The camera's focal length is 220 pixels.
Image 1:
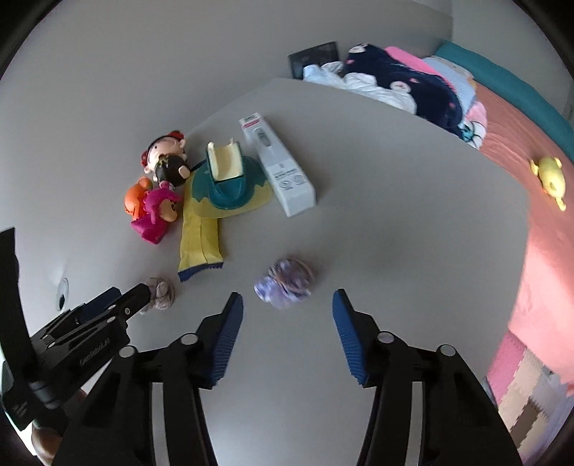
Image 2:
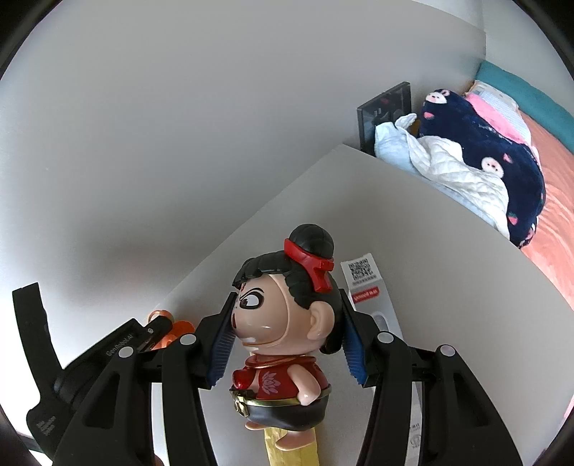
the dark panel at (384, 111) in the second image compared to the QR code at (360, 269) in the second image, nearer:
QR code
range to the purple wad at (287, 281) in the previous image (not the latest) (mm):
159
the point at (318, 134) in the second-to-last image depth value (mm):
247
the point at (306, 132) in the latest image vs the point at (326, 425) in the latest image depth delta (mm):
116
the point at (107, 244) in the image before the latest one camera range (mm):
232
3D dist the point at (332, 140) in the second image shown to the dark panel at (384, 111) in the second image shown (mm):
121
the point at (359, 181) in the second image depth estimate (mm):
240
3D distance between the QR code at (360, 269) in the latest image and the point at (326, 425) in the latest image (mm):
134
